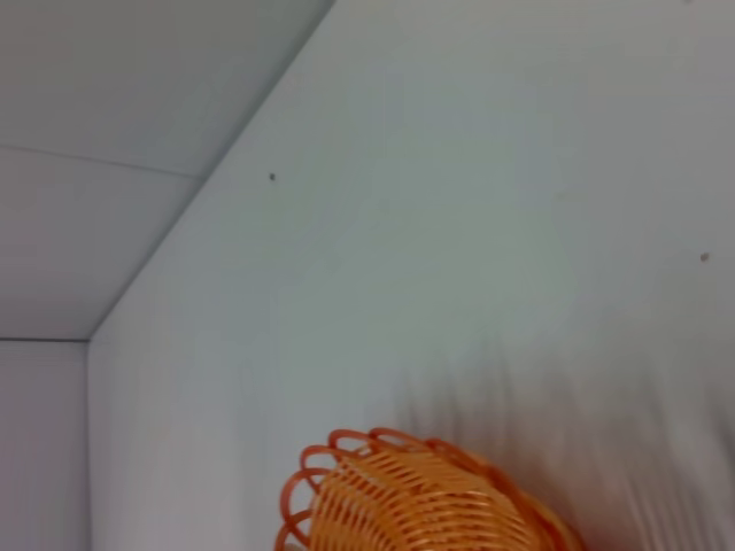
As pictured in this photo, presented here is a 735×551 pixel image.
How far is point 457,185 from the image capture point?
29.6cm

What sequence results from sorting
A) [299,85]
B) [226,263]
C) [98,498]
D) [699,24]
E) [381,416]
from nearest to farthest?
1. [699,24]
2. [381,416]
3. [299,85]
4. [226,263]
5. [98,498]

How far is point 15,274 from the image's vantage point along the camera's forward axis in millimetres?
681

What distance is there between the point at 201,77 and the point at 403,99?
0.562 feet

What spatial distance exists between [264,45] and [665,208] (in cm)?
28.8

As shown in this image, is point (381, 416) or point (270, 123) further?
point (270, 123)

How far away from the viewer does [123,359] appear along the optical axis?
0.728 meters

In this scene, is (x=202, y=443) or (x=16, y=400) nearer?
(x=202, y=443)

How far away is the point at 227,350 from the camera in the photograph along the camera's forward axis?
0.498m

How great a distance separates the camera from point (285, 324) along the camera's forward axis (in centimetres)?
42.3

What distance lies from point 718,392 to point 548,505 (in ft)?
0.248

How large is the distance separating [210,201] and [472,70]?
0.999 ft

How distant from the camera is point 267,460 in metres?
0.433

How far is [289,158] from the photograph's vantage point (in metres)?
0.434

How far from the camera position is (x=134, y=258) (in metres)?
0.684

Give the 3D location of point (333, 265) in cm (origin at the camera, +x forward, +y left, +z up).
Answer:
(38.0, 2.3, 0.6)

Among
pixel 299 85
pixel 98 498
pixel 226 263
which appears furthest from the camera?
pixel 98 498

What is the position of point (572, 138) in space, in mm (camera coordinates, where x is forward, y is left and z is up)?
(245, -69, 49)

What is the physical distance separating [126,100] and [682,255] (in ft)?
1.212

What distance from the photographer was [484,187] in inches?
11.12

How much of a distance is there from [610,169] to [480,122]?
0.071 m

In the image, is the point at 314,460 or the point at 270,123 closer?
the point at 314,460

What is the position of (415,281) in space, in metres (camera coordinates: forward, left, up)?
(0.317, -0.018, -0.002)
